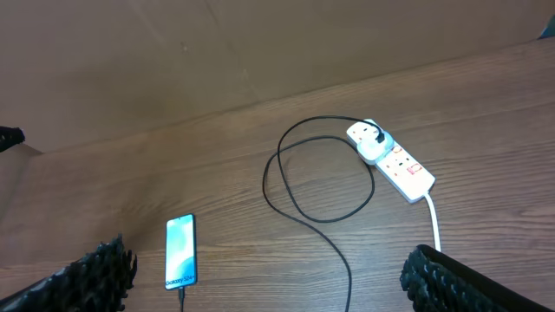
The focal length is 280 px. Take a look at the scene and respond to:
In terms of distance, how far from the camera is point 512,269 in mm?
454

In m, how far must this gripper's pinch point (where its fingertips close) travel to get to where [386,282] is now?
0.488

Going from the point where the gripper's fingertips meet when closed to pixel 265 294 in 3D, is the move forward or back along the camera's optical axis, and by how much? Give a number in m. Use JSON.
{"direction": "forward", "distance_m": 0.452}

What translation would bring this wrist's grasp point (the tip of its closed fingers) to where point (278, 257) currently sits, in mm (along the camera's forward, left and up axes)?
(478, -8, -176)

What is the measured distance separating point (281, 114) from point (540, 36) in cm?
61.5

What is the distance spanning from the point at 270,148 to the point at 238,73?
0.669 ft

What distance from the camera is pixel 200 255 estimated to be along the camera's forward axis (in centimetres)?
62.5

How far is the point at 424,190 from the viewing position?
52.7cm

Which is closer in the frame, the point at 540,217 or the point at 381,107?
the point at 540,217

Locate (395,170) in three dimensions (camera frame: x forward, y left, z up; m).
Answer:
(0.561, -0.239, -0.031)

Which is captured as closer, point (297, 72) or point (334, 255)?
point (334, 255)

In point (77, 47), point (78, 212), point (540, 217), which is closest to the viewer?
point (540, 217)

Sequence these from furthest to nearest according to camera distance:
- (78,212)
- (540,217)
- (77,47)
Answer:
(78,212) > (77,47) > (540,217)

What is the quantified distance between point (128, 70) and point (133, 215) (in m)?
0.368

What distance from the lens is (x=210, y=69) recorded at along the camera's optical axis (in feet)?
2.256

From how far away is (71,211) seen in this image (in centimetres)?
81.0

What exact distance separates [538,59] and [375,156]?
1.427 ft

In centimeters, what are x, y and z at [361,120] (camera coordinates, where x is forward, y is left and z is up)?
(63.7, -19.5, 7.6)

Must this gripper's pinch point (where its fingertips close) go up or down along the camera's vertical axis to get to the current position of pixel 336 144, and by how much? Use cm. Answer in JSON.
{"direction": "up", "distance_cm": 5.9}

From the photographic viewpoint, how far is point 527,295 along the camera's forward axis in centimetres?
43.4

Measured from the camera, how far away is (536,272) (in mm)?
444

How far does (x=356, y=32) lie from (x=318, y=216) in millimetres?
405

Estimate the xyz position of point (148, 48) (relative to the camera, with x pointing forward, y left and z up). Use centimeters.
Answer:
(63.0, 28.5, 24.0)

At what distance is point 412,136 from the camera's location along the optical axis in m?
0.612

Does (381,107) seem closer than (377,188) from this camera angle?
No

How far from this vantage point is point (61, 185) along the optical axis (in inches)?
34.50

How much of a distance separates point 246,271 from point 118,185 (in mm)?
476
